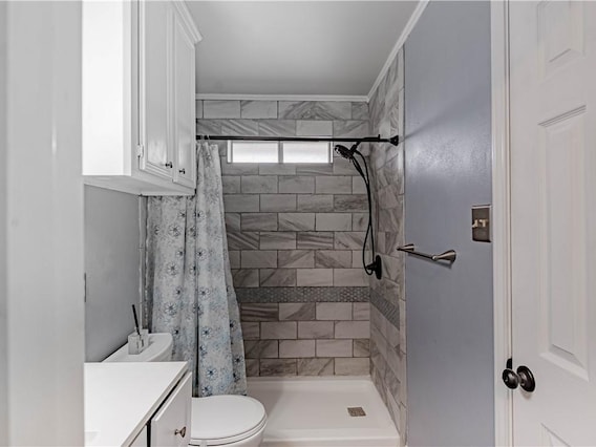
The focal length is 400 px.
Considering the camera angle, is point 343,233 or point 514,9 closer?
point 514,9

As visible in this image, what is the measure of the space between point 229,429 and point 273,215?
1.64m

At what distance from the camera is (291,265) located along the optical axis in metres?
3.16

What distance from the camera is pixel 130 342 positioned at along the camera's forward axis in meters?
1.98

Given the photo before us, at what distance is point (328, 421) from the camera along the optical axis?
2597mm

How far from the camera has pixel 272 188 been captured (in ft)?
10.4

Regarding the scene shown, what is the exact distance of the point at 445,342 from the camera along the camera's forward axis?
1.61m

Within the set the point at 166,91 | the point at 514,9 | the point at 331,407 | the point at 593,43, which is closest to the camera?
the point at 593,43

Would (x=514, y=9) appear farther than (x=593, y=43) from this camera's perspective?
Yes

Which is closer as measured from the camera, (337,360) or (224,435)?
(224,435)

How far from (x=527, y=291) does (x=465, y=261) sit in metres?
0.37

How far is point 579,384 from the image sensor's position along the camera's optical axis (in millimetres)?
856

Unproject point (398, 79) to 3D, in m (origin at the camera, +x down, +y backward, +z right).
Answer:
(-0.82, -2.27, 0.57)

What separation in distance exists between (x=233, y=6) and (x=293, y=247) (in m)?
1.77

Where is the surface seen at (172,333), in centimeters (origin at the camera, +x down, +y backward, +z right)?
(64, -237, -73)

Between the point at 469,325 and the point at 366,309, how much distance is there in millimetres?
1791

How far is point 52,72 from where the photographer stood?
317mm

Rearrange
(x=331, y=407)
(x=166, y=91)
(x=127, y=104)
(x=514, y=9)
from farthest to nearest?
(x=331, y=407)
(x=166, y=91)
(x=127, y=104)
(x=514, y=9)

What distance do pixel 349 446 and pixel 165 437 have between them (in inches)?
59.2

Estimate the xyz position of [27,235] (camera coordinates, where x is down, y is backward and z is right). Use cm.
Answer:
(1, -29, -19)

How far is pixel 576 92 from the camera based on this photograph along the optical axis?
86cm

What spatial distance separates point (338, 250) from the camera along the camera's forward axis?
3.17 m

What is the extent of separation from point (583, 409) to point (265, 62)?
2358 millimetres
